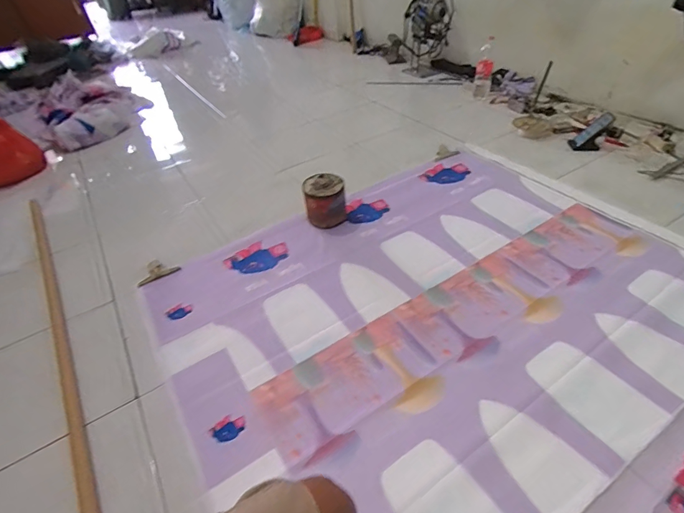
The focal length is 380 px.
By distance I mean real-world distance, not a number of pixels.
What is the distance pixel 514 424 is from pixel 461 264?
1.647 ft

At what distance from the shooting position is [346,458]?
789 millimetres

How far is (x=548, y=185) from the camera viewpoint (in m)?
1.47

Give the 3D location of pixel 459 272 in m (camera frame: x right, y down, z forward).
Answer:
(0.361, 0.050, 1.170)

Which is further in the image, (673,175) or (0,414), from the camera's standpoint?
(673,175)

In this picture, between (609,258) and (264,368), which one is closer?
(264,368)

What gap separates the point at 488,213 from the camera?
1.41 meters

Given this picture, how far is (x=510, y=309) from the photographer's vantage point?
105.2 cm

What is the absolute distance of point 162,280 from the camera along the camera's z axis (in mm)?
1213

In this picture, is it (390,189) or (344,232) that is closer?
(344,232)

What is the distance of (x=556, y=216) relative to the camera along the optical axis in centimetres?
133.9

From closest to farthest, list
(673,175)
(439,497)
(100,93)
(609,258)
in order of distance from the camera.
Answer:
1. (439,497)
2. (609,258)
3. (673,175)
4. (100,93)

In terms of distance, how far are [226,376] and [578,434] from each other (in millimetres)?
809

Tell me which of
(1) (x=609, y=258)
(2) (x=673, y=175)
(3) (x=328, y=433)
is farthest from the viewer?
(2) (x=673, y=175)

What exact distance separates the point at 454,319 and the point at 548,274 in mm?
338

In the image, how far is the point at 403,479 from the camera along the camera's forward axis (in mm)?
763

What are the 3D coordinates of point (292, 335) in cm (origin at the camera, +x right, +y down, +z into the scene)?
(-13.3, 21.5, 103.3)

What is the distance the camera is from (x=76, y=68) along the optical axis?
2.25 meters

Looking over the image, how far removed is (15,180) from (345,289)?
1.50m

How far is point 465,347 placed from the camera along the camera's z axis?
978 millimetres

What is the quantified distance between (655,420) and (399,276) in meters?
0.68

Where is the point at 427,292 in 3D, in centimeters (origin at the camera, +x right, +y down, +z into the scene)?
(25.0, 10.4, 111.6)

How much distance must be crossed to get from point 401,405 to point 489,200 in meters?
0.91
